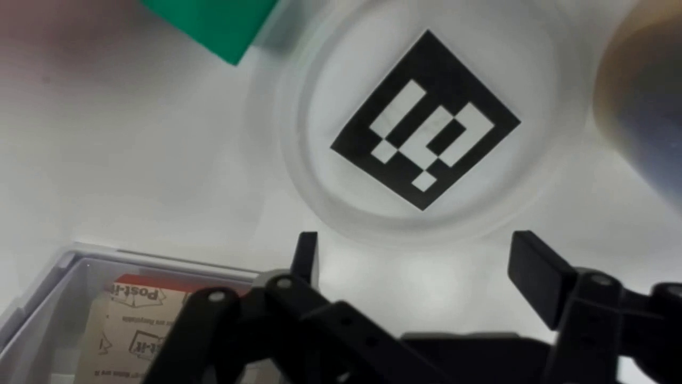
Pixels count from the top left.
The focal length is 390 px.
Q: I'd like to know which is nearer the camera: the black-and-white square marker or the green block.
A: green block
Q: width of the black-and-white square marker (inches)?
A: 2.2
